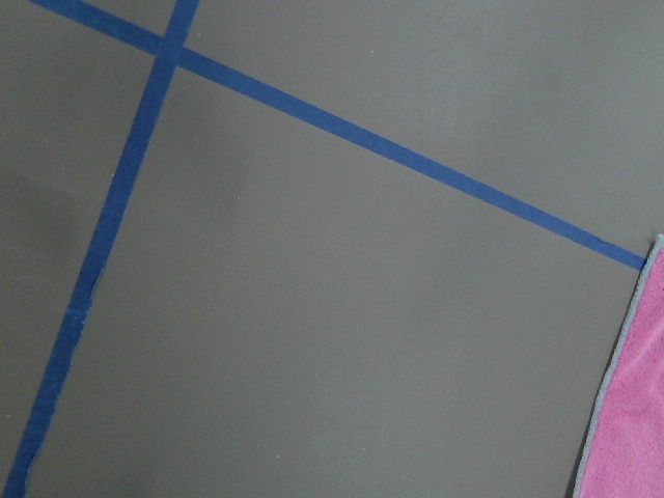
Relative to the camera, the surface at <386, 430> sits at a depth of 0.303 metres.
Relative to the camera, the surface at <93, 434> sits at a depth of 0.247 metres.
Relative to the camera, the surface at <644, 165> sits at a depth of 0.349 metres.
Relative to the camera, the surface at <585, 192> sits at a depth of 0.334 metres.
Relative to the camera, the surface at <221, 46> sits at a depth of 0.248 metres.
